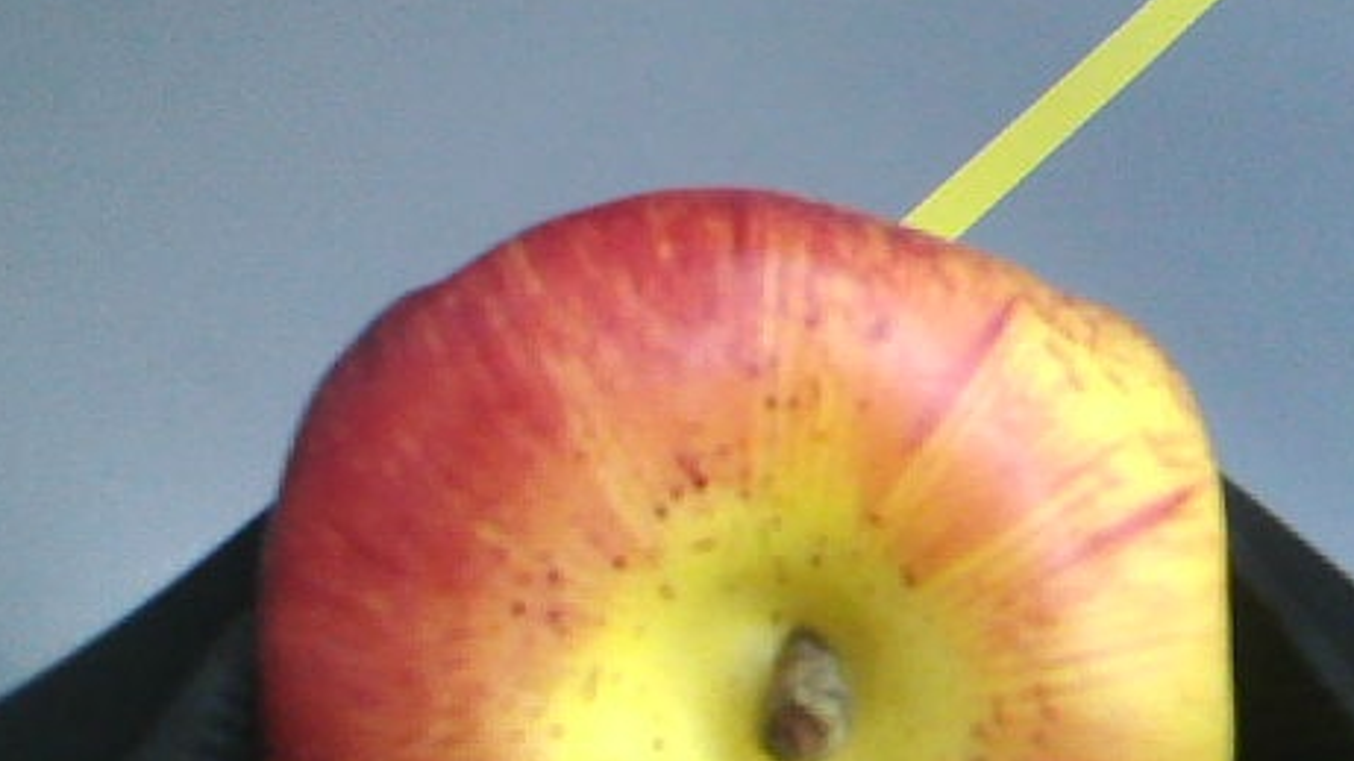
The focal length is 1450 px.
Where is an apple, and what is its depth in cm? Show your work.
Location: (744, 574)
Edges: (262, 572), (1226, 572)
Apparent size = 1226 - 262 = 964 px
Actual size ≈ 6.1 cm
Depth = focal length · actual size / apparent size = 1450 · 6.1 / 964 = 9.2 cm
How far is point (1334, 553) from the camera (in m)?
1.213
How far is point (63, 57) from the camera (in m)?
1.661
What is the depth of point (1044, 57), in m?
1.603
